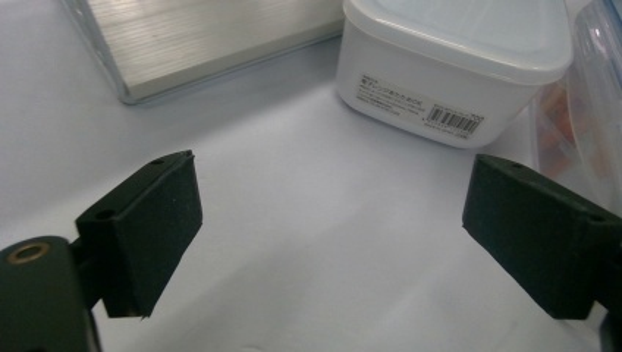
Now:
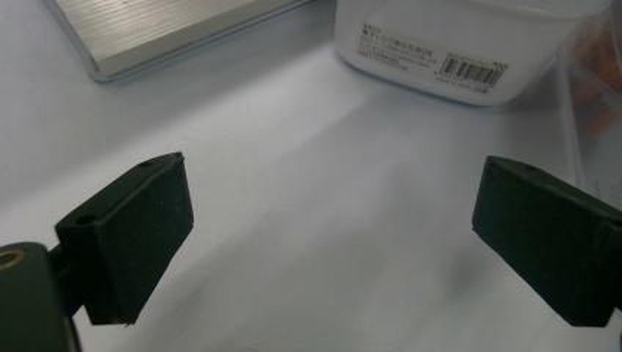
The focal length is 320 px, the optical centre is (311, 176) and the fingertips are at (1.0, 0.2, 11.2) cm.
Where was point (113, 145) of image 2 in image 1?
[137, 162]
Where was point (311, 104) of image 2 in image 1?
[313, 137]
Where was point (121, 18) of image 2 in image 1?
[150, 50]
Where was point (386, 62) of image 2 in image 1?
[381, 107]
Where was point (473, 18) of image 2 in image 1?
[454, 78]
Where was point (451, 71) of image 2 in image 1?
[436, 118]
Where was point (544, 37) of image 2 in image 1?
[512, 97]
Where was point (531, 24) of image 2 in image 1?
[501, 86]
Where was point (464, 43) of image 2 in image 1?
[448, 97]
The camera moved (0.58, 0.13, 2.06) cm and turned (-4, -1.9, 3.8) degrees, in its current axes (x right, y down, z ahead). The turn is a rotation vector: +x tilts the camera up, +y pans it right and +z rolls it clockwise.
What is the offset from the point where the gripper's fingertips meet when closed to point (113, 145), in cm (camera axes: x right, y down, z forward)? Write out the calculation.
Same point in image 1: (137, 162)
Lens distortion: small
With the camera's turn undone = (137, 162) rotated by (4, 1.9, -3.8) degrees = (149, 151)
Shift in x = 149 − 113 = 36 px
Pixels from centre = 149 − 311 = -162 px
Depth = (focal length × move right − pixels from centre × move ahead) / shift = (320 × 0.58 − (-162) × 2.06) / 36 = (185.6 − (-333.72)) / 36 = 519.32 / 36 = 14.4 cm
Right of the camera = (x − centre x) × depth / focal length = (113 − 311) × 14.4 / 320 = -8.9 cm
Down from the camera = (y − centre y) × depth / focal length = (145 − 176) × 14.4 / 320 = -1.4 cm
Offset = (right, down, depth) − fingertips = (-8.9, -1.4, 14.4) − (1.0, 0.2, 11.2) = (-9.9, -1.6, 3.2) cm
Would the fingertips close on that exact spot? no
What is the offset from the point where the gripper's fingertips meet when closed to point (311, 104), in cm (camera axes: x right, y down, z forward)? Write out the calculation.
Same point in image 1: (313, 137)
Lens distortion: small
With the camera's turn undone = (313, 137) rotated by (4, 1.9, -3.8) degrees = (320, 114)
Shift in y = 114 − 104 = 10 px
Pixels from centre = 114 − 176 = -62 px
Depth = (focal length × move down − pixels from centre × move ahead) / shift = (320 × 0.13 − (-62) × 2.06) / 10 = (41.6 − (-127.72)) / 10 = 169.32 / 10 = 16.9 cm
Right of the camera = (x − centre x) × depth / focal length = (311 − 311) × 16.9 / 320 = 0.0 cm
Down from the camera = (y − centre y) × depth / focal length = (104 − 176) × 16.9 / 320 = -3.8 cm
Offset = (right, down, depth) − fingertips = (0.0, -3.8, 16.9) − (1.0, 0.2, 11.2) = (-1.0, -4.0, 5.7) cm
Would the fingertips close on that exact spot? no
